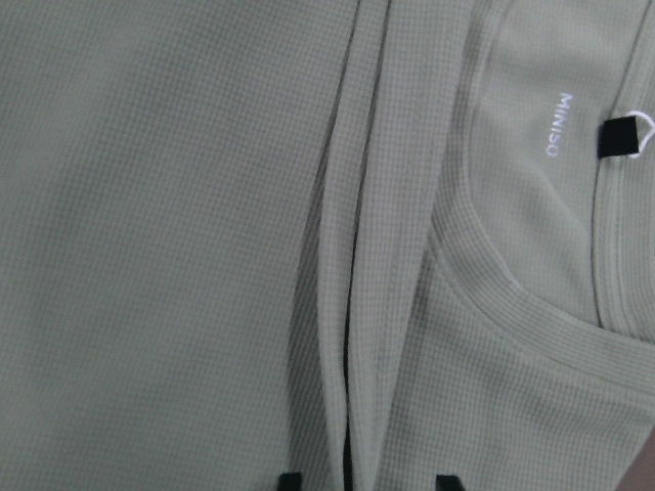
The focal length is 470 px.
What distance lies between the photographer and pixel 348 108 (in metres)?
0.172

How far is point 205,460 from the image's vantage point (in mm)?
164

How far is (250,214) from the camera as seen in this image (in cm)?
16.9

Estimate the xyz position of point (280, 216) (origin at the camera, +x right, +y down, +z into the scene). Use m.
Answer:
(-0.017, -0.010, 0.169)

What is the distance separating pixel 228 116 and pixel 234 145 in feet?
0.036

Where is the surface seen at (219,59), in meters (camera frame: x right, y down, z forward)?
(-0.039, -0.066, 0.170)

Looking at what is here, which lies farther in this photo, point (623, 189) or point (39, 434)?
point (623, 189)

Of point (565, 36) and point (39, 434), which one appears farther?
point (565, 36)

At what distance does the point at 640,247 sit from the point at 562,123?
2.24 inches

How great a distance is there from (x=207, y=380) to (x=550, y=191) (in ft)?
0.469

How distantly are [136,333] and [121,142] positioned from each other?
6.7cm

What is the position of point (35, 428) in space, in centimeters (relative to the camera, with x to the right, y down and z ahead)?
(-9.9, 6.2, 15.9)

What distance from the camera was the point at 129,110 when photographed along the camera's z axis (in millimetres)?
165

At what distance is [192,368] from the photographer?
165mm

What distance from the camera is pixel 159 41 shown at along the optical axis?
16.8cm

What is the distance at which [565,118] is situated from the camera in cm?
18.0

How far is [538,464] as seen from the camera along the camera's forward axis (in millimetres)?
176

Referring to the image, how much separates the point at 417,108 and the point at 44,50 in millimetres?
133

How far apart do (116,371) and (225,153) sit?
8.4 cm

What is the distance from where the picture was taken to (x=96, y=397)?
0.161 meters
